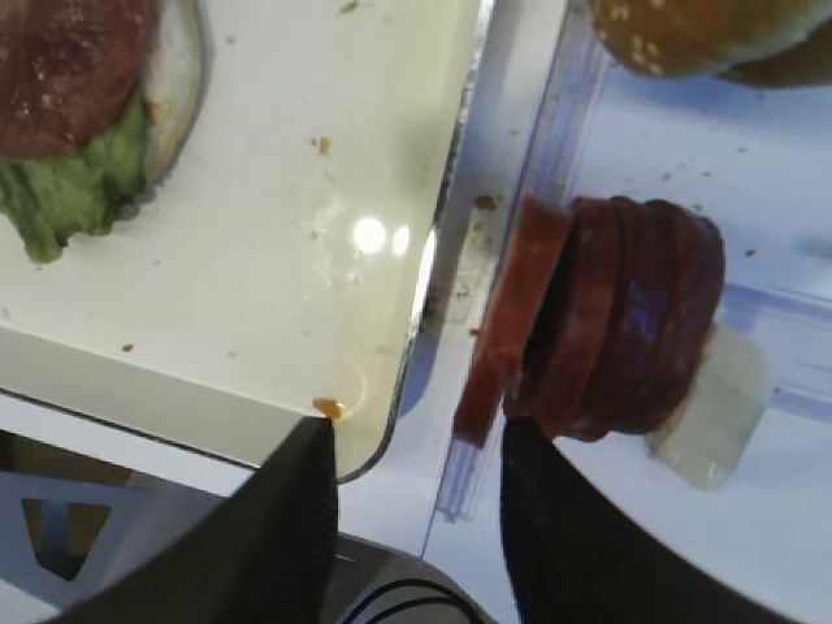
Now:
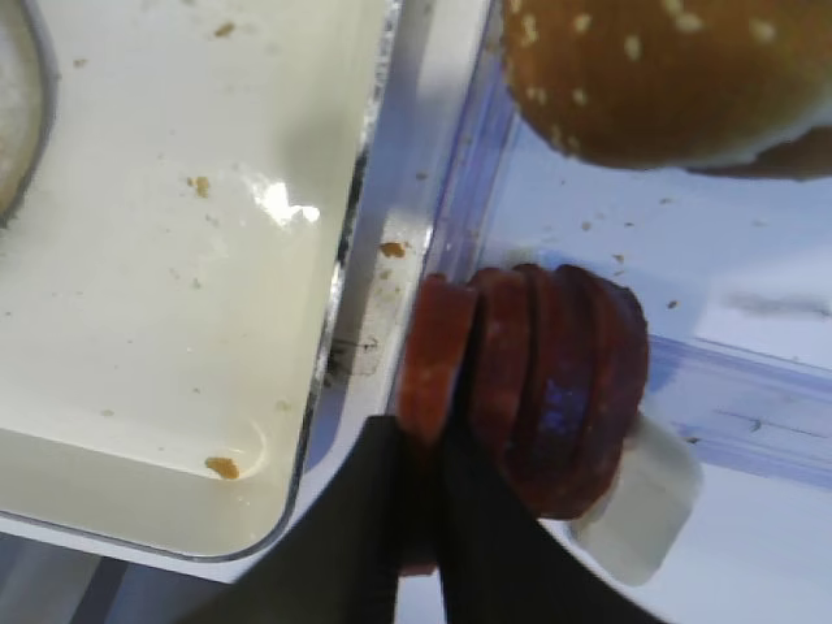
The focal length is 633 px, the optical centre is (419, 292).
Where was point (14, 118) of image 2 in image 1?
[179, 85]
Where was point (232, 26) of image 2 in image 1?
[355, 5]
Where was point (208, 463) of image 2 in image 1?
[315, 403]
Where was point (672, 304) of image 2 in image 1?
[751, 252]
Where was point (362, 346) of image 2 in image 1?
[455, 294]
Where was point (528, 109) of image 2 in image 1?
[612, 32]
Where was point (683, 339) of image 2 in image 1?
[761, 288]
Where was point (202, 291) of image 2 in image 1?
[318, 241]
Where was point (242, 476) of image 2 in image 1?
[345, 415]
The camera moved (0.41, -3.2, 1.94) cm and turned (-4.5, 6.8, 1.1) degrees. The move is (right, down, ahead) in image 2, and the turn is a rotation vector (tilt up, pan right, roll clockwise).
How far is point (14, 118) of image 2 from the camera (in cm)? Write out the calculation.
Same point in image 1: (179, 85)
Lens distortion: small
With the camera's turn undone = (179, 85) rotated by (4.5, -6.8, -1.1) degrees = (75, 21)
Disparity in y = 21 - 118 = -97 px
Pixels from centre = 21 - 292 = -271 px
Depth = (focal length · move down - pixels from centre · move ahead) / disparity = (633 · (-3.2) - (-271) · 1.94) / (-97) = (-2025.6 - (-525.74)) / (-97) = -1499.86 / (-97) = 15.5 cm
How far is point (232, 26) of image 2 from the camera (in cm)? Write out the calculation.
Same point in image 1: (355, 5)
Lens distortion: small
With the camera's turn undone = (355, 5) rotated by (4.5, -6.8, -1.1) degrees = (267, -62)
Disparity in y = -62 - 26 = -88 px
Pixels from centre = -62 - 292 = -354 px
Depth = (focal length · move down - pixels from centre · move ahead) / disparity = (633 · (-3.2) - (-354) · 1.94) / (-88) = (-2025.6 - (-686.76)) / (-88) = -1338.84 / (-88) = 15.2 cm
